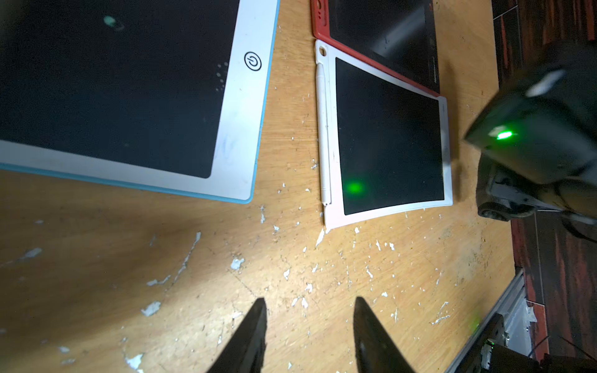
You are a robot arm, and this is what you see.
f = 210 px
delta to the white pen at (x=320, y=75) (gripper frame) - Right 14mm, up 88mm and forward 149mm.
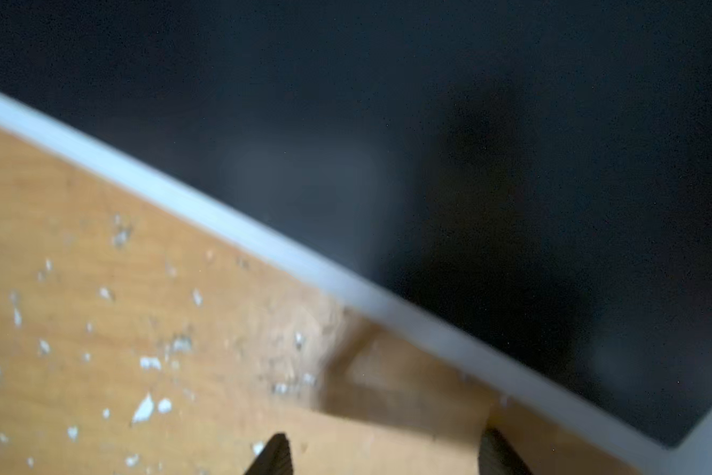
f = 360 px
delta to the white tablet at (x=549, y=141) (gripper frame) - Right 35mm, up 73mm and forward 12mm.
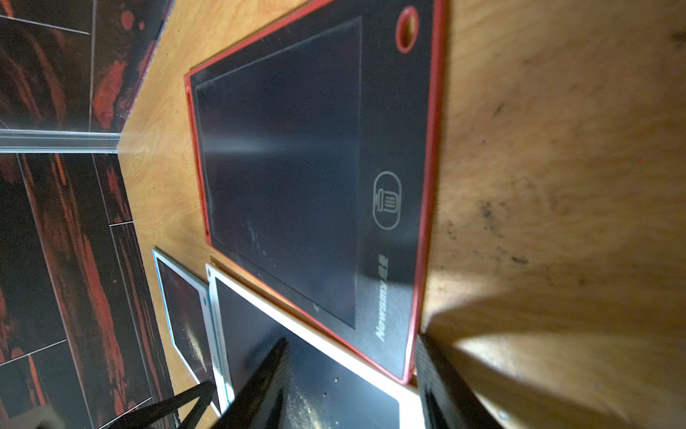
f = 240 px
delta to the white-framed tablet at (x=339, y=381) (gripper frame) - Left 4mm, down 48mm and forward 17mm.
